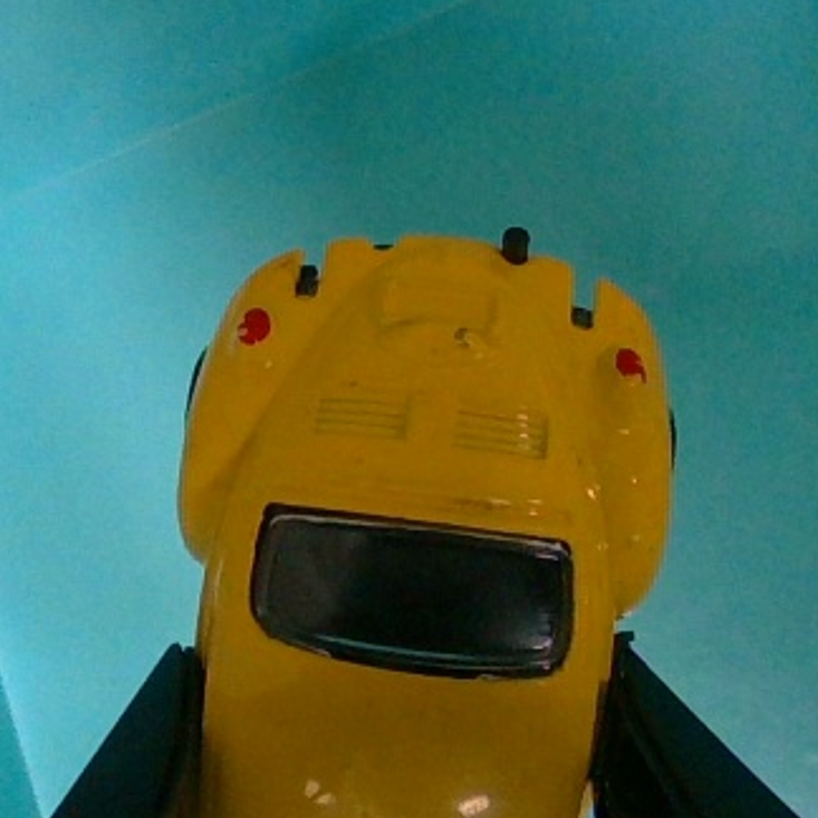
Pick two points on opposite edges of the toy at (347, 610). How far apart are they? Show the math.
True span ≈ 3.4 cm
Opposite edges: (202, 600), (612, 630)
Span in the image = √((612 - 202)² + (630 - 600)²) = 411 px
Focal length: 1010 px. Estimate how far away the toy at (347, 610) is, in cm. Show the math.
Depth = focal length × true span / span in the image = 1010 × 3.4 / 411 = 8.4 cm
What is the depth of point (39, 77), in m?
0.194
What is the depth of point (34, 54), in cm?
18.4
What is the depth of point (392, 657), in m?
0.081
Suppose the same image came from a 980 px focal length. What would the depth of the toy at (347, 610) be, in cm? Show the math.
Depth = focal length × true span / span in the image = 980 × 3.4 / 411 = 8.1 cm
